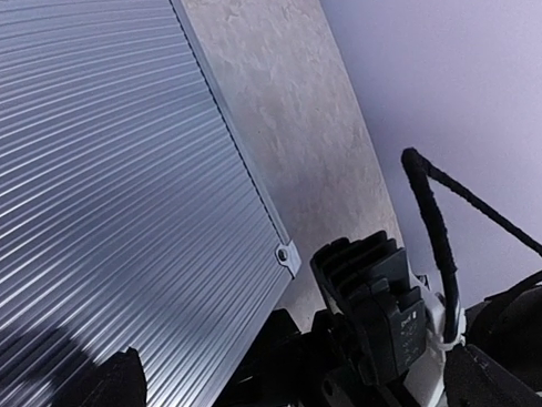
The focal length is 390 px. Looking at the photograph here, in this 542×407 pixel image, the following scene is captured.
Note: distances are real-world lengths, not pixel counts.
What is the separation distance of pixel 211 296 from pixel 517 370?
5.98 inches

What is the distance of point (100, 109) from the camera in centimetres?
12.4

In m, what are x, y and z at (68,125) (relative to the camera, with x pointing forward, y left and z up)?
(0.112, 0.065, 0.024)

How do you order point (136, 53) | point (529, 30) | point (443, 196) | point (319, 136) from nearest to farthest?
point (136, 53), point (319, 136), point (529, 30), point (443, 196)

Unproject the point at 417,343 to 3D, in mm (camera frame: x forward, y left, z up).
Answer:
(117, -47, -46)

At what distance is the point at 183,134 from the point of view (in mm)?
157

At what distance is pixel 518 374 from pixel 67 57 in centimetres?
23.8

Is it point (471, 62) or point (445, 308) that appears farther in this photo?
point (471, 62)

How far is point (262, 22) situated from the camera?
389mm

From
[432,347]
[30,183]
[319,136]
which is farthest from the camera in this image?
[319,136]

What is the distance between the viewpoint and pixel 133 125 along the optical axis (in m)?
0.135

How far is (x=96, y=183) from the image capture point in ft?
0.385

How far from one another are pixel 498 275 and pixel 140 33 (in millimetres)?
711

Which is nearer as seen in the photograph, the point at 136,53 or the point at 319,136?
the point at 136,53

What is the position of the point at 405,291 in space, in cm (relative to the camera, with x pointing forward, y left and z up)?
(11.1, -4.0, -2.7)

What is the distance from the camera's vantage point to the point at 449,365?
93 millimetres

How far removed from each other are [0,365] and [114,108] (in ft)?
0.303

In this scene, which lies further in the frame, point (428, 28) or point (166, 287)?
point (428, 28)

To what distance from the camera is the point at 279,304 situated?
29.5cm

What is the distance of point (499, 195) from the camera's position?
0.605 m

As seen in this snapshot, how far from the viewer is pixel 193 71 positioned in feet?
0.561

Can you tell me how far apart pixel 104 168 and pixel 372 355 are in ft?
0.343

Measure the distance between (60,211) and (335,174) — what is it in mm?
374
